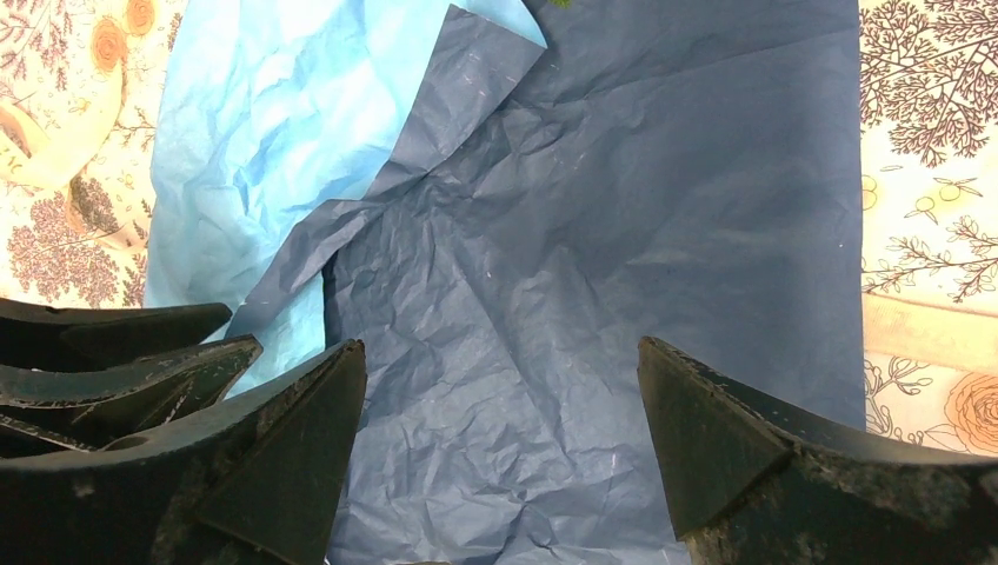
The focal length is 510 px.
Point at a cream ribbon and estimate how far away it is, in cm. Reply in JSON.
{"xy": [944, 336], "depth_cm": 21.0}
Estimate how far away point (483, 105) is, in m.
0.232
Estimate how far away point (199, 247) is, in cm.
30.4
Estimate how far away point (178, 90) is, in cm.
28.5
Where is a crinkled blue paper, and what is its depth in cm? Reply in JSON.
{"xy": [295, 71], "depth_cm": 24.7}
